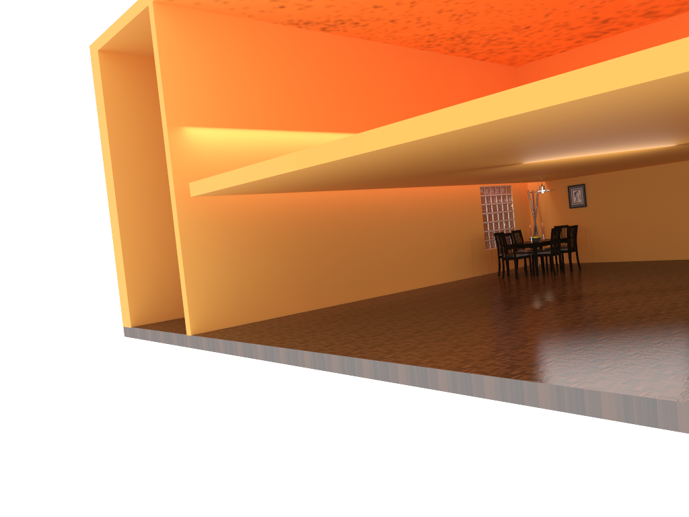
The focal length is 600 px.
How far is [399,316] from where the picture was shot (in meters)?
7.31

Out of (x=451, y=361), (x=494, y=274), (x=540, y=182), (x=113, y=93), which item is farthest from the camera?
(x=540, y=182)

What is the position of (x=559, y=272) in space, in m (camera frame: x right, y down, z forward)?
(3.82, 0.25, 10.60)

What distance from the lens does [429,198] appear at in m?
10.6

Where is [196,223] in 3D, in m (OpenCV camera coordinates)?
(-1.91, -0.46, 7.69)

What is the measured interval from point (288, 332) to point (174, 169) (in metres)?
2.55

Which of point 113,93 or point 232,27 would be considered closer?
point 232,27

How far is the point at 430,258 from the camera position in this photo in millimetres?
10608

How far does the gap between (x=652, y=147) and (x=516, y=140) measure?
2.93m

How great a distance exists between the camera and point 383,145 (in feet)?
15.3

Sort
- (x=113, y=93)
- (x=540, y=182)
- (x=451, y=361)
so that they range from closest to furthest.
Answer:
(x=451, y=361)
(x=113, y=93)
(x=540, y=182)

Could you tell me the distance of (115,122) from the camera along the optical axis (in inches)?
357

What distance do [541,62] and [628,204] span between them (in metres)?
3.41

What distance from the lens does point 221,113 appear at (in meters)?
7.98

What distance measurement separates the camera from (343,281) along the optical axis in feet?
30.4

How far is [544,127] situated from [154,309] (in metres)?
6.88

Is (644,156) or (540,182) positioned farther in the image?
(540,182)

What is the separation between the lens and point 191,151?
7.68 metres

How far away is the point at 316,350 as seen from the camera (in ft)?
18.7

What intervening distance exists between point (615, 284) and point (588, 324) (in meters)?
2.98

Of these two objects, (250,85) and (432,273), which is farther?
(432,273)

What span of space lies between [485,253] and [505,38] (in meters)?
3.94

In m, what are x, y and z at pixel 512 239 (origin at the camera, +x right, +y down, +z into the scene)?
(2.87, -0.33, 10.19)
